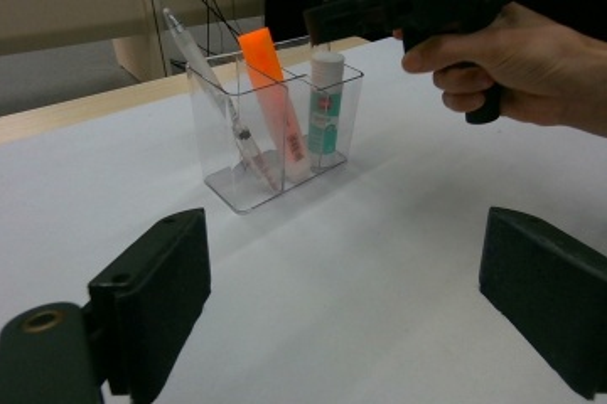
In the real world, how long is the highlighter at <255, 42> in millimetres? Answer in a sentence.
Along its longest axis, the highlighter at <255, 42> measures 118 millimeters.
